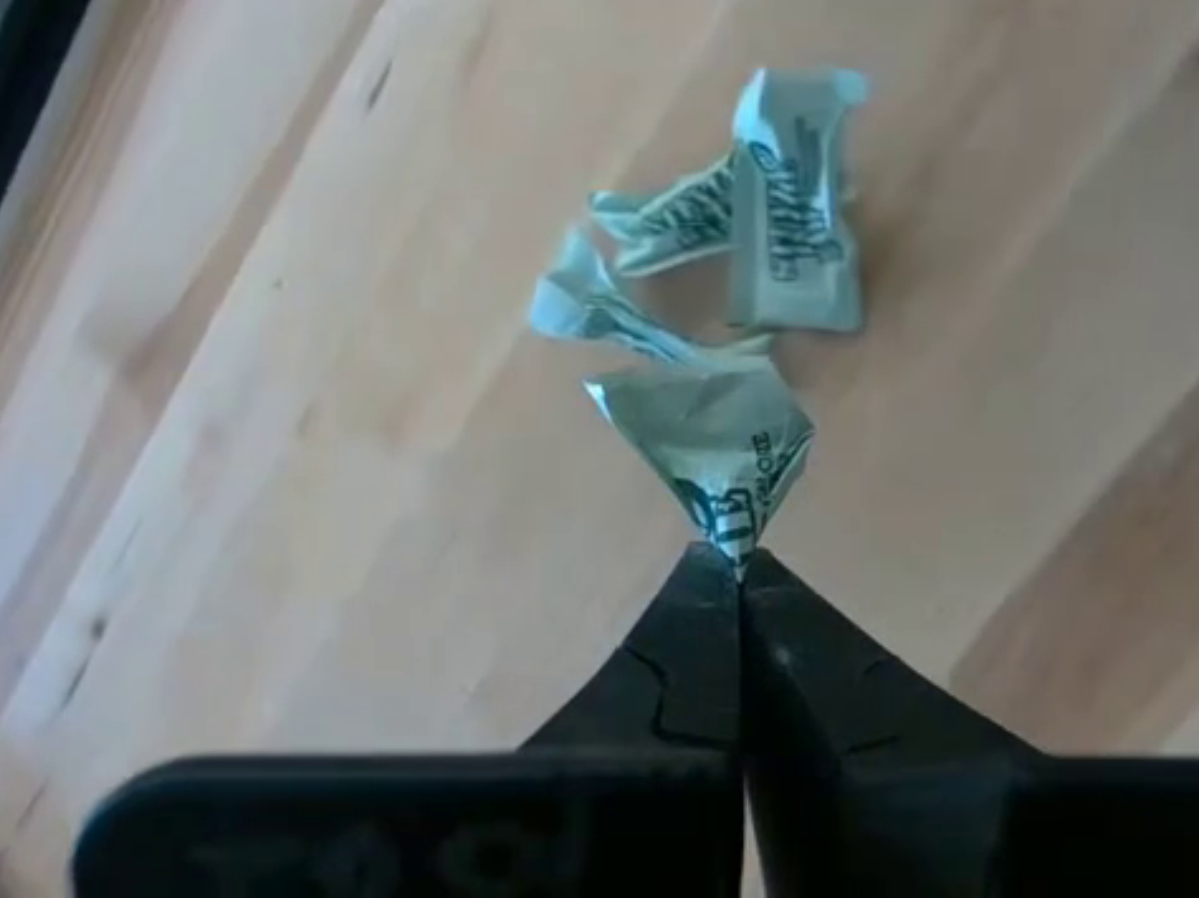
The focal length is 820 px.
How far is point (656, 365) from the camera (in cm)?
20.6
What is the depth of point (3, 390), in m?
0.275
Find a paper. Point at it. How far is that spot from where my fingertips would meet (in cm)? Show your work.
Where the fingertips would meet: at (739, 593), depth: about 11.0 cm
Paper: at (795, 274), depth: about 18.7 cm
Forward = object depth - fingertip depth = 18.7 - 11.0 = 7.7 cm
Right of the fingertips: about 2.0 cm
Down from the fingertips: about -5.9 cm
Total distance = sqrt(forward^2 + right^2 + down^2) = sqrt(7.7^2 + 2.0^2 + (-5.9)^2) = 9.9 cm
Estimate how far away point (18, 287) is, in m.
0.271
